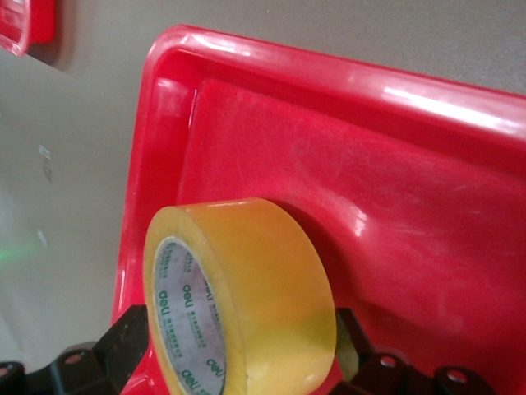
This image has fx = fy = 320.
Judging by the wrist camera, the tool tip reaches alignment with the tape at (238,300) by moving up.
